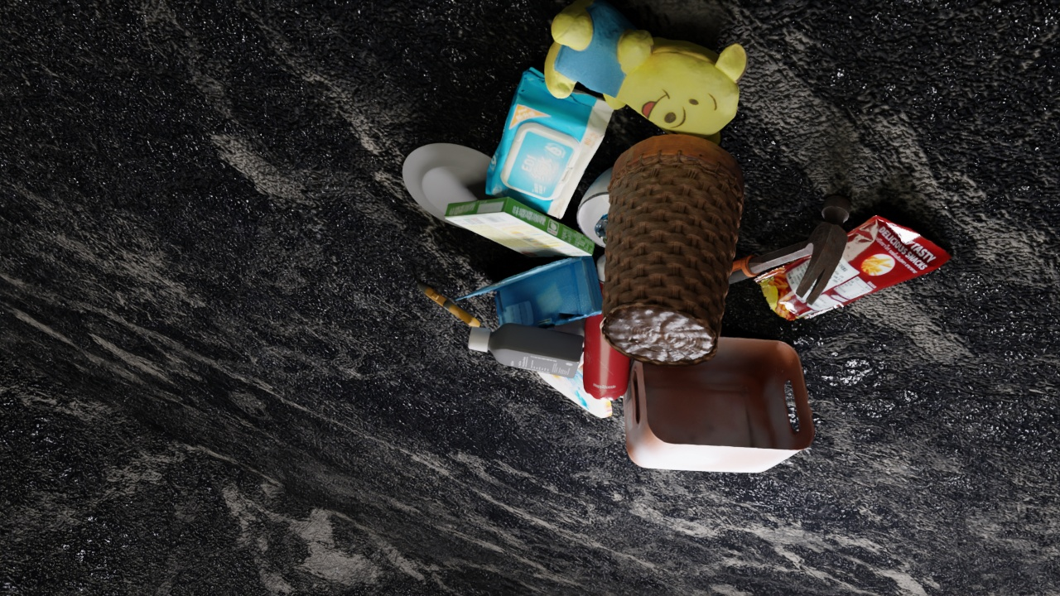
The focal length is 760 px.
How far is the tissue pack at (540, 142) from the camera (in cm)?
93.1
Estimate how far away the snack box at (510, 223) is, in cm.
104.9
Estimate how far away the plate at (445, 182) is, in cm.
108.4
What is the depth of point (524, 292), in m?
1.107
